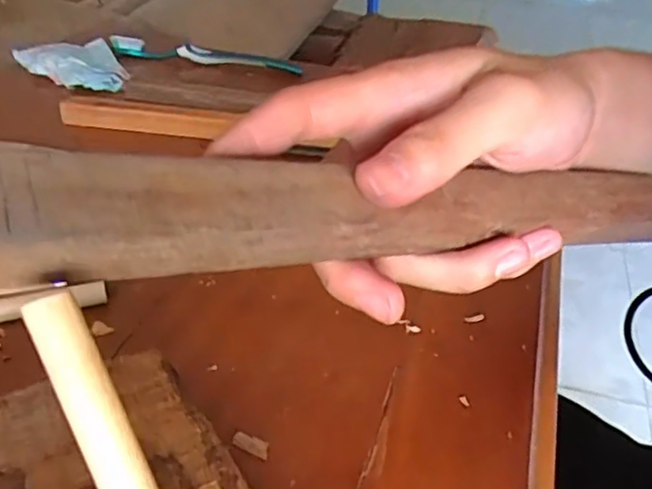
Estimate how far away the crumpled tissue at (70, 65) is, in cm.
59.9
